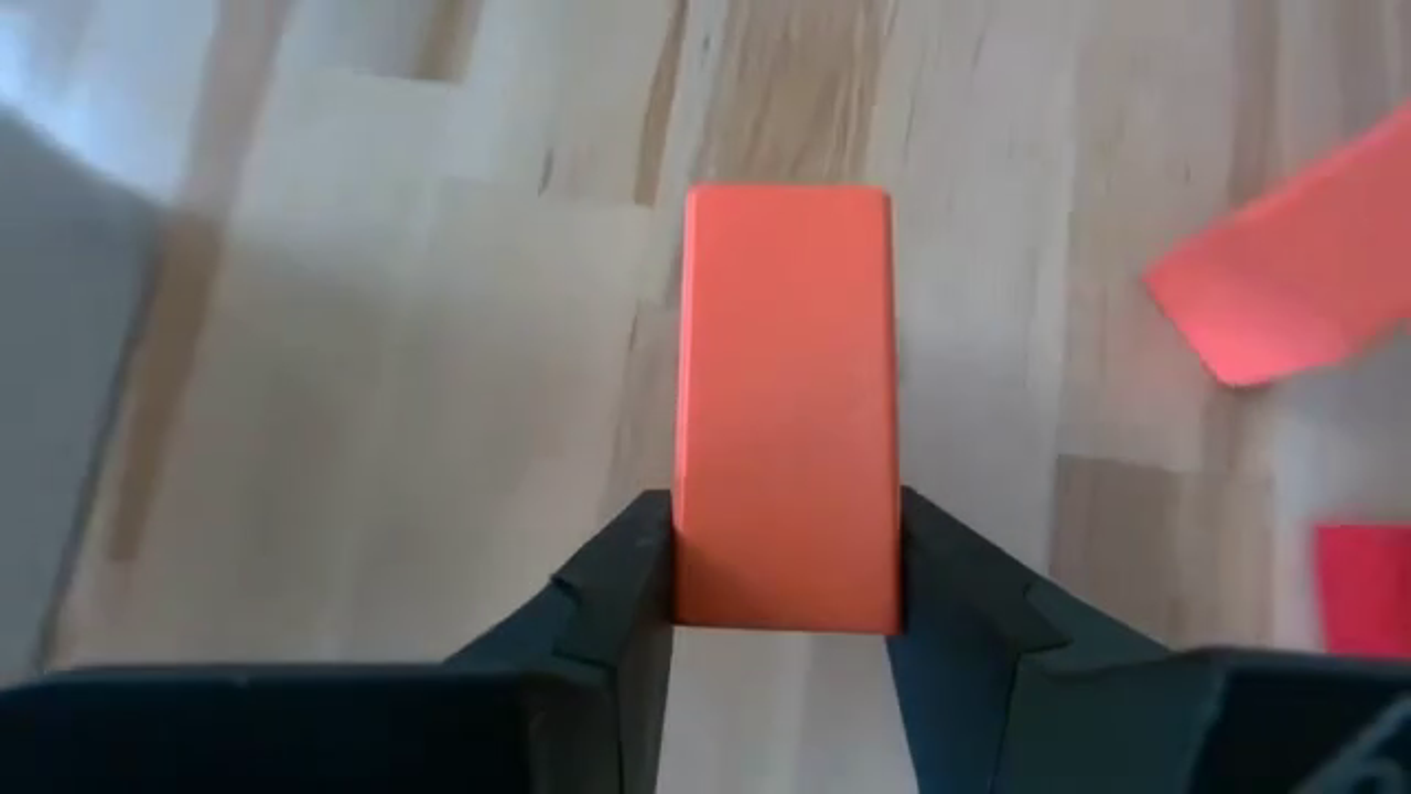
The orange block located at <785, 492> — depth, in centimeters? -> Roughly 9.1 centimeters.
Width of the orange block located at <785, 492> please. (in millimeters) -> Roughly 28 millimeters.
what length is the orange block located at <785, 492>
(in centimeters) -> Roughly 5.8 centimeters.
